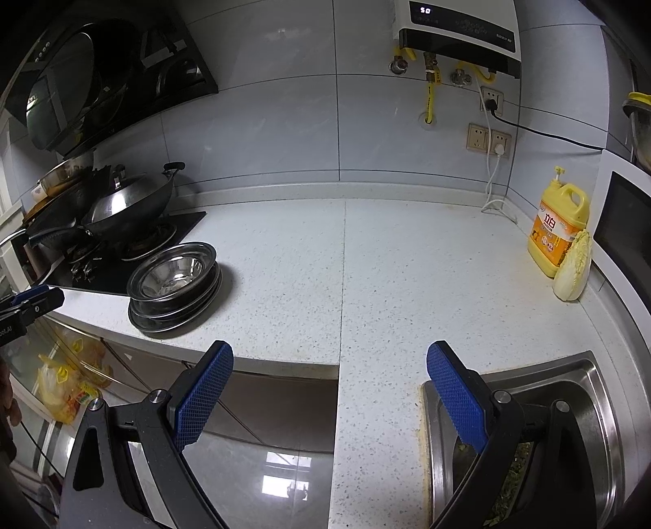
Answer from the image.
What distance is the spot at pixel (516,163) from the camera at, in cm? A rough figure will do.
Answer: 58 centimeters.
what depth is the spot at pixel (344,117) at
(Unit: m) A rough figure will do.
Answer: 0.60 meters.
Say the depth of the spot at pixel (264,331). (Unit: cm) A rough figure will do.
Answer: 36 centimeters.
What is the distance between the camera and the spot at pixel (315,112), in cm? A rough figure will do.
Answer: 60 centimeters.
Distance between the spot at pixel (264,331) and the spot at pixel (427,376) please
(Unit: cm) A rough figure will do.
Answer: 24 centimeters.
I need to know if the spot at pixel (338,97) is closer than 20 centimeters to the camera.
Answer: No.
